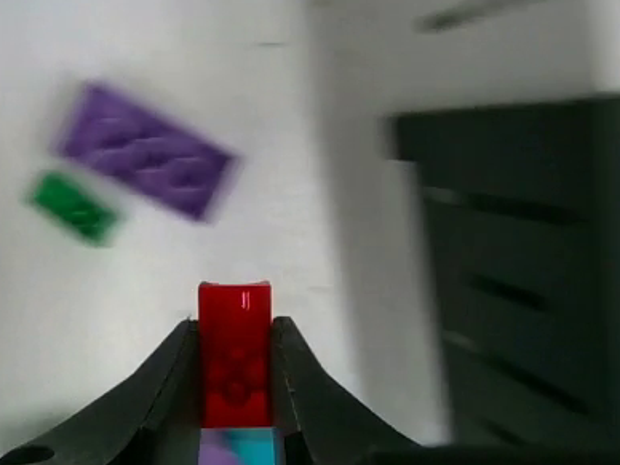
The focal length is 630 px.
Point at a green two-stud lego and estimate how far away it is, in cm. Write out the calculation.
Location: (59, 197)
Edge pixels: (38, 181), (110, 230)
Span in the image = √((110 - 38)² + (230 - 181)²) = 87 px
Physical span ≈ 3.4 cm
Depth = focal length × physical span / span in the image = 630 × 3.4 / 87 = 24.6 cm
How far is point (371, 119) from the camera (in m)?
0.273
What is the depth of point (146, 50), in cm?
25.6
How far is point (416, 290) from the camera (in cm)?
27.4
